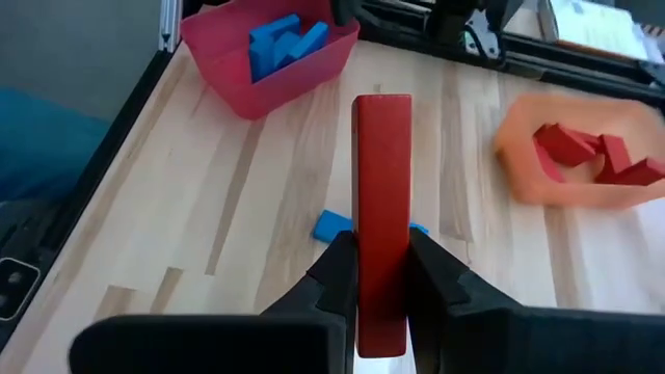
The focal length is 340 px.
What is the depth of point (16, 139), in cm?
62.5
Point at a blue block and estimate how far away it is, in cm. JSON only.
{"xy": [287, 24], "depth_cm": 45.3}
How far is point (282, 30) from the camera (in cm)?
45.2
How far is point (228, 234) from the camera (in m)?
0.338
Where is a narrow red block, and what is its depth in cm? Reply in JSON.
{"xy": [613, 145], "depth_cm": 43.0}
